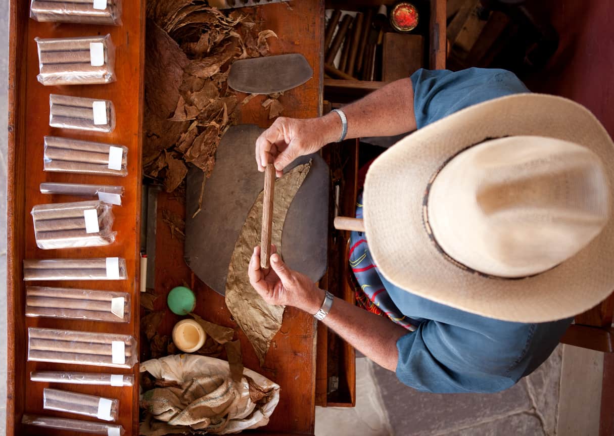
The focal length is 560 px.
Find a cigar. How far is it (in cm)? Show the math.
Location: (76, 314)
Opposite edges: (26, 310), (129, 318)
Span in the image = √((129 − 26)² + (318 − 310)²) = 103 px
Physical span ≈ 16.7 cm
Depth = focal length × physical span ÷ span in the image = 560 × 16.7 ÷ 103 = 90.8 cm
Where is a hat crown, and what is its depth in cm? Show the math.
Location: (518, 204)
Opposite edges: (428, 220), (608, 188)
Span in the image = √((608 − 428)² + (220 − 188)²) = 183 px
Physical span ≈ 19.3 cm
Depth = focal length × physical span ÷ span in the image = 560 × 19.3 ÷ 183 = 59.1 cm
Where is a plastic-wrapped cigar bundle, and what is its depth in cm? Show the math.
Location: (82, 348)
Opposite edges: (28, 343), (136, 352)
Span in the image = √((136 − 28)² + (352 − 343)²) = 108 px
Physical span ≈ 17.5 cm
Depth = focal length × physical span ÷ span in the image = 560 × 17.5 ÷ 108 = 90.7 cm
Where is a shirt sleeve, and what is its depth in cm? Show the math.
Location: (458, 90)
Opposite edges: (414, 99), (519, 79)
Span in the image = √((519 − 414)² + (99 − 79)²) = 107 px
Physical span ≈ 16.4 cm
Depth = focal length × physical span ÷ span in the image = 560 × 16.4 ÷ 107 = 85.8 cm
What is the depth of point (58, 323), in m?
0.925
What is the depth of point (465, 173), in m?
0.613
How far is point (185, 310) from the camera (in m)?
1.050
